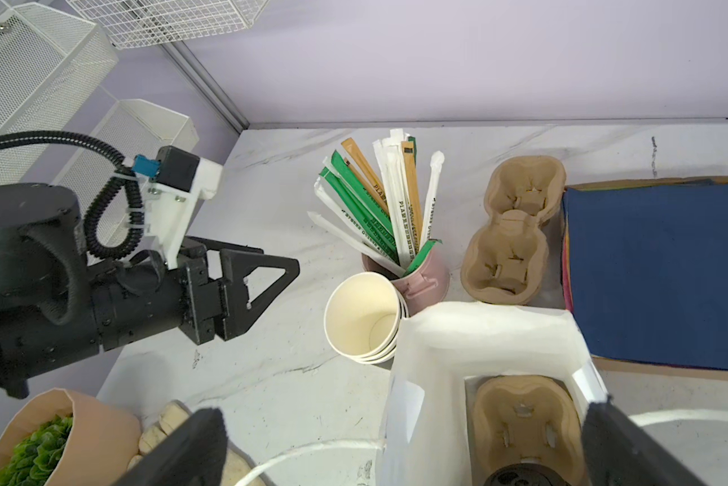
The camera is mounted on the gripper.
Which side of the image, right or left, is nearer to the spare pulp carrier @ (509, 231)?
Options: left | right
right
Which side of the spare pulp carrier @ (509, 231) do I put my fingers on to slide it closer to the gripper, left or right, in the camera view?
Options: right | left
right
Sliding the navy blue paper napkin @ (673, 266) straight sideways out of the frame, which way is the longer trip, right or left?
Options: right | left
left
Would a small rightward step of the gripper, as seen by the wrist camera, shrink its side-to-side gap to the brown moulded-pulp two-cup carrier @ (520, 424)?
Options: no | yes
yes
